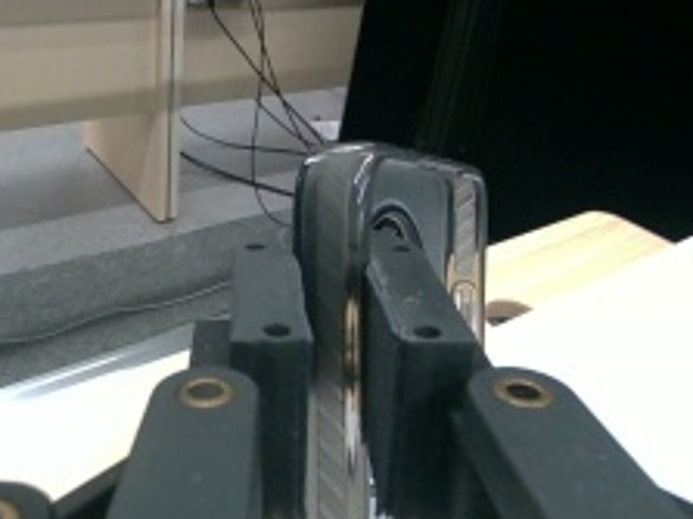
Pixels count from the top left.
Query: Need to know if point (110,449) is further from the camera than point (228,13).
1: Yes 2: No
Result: 2
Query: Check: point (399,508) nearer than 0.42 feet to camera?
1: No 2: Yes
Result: 2
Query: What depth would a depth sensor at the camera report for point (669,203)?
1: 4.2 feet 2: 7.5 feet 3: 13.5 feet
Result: 1
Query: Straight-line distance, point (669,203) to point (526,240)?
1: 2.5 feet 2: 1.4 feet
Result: 1
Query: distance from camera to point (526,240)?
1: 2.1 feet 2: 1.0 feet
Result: 1
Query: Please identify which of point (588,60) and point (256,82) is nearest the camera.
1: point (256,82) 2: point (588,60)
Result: 2
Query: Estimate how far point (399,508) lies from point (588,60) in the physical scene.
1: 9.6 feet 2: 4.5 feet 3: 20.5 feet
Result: 2
